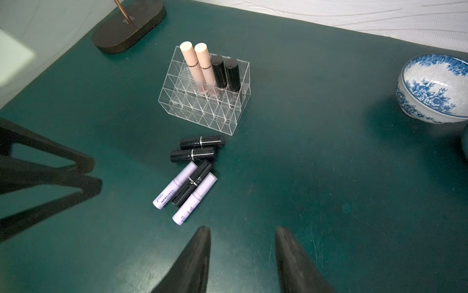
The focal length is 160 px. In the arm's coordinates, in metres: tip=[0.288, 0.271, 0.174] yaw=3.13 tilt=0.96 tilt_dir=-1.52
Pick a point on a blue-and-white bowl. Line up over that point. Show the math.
Blue-and-white bowl: pixel (431, 93)
Where the gripper would land: (250, 238)
Error right in the image ≈ 0.322 m
Error up in the image ≈ 0.208 m
Image right, in the arm's axes = (cos(yaw), sin(yaw)) = (cos(3.13), sin(3.13)) = (-1.000, 0.012)
Image up, in the arm's axes = (-sin(yaw), cos(yaw)) = (-0.012, -1.000)
Move = error right × image right + error up × image up = 0.322 × (-1.000, 0.012) + 0.208 × (-0.012, -1.000) = (-0.324, -0.204) m
New position = tip + move = (0.288, 0.271) + (-0.324, -0.204) = (-0.036, 0.067) m
Length of the move = √((-0.324)² + (-0.204)²) = 0.383 m
Already lined up (within 0.02 m)? 0.383 ≥ 0.02, so no
